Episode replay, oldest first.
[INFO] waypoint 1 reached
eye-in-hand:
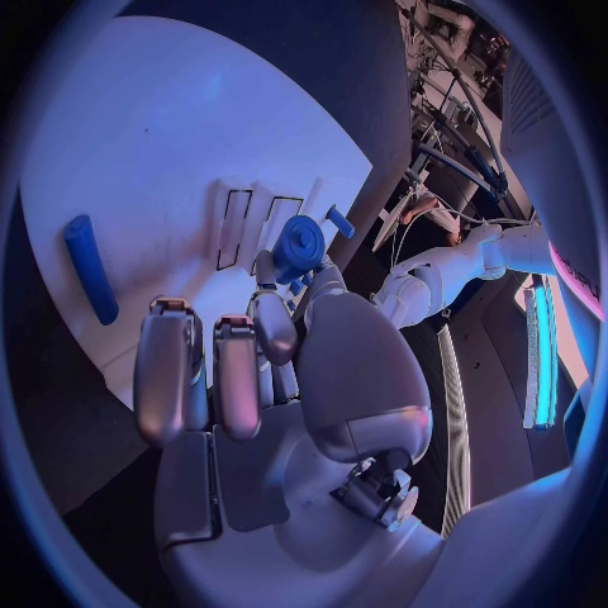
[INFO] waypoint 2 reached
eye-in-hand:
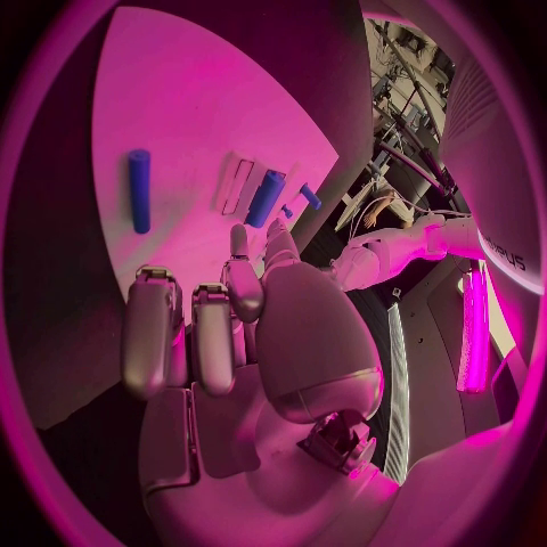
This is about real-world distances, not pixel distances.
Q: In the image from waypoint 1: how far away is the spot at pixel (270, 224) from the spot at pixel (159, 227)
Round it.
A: Approx. 8 cm.
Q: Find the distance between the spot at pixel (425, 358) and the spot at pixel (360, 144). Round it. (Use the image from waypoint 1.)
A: Approx. 232 cm.
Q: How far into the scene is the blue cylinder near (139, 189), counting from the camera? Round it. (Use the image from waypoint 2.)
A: Approx. 7 cm.
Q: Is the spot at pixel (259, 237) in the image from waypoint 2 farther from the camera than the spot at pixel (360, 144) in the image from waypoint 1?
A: Yep.
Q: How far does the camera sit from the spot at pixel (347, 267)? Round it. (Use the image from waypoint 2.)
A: Approx. 35 cm.
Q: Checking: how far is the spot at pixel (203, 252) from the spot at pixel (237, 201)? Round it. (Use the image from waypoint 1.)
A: Approx. 4 cm.
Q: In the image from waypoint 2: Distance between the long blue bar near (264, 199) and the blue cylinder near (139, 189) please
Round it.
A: Approx. 13 cm.
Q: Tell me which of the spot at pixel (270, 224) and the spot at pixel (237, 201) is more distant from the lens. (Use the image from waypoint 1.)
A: The spot at pixel (270, 224).
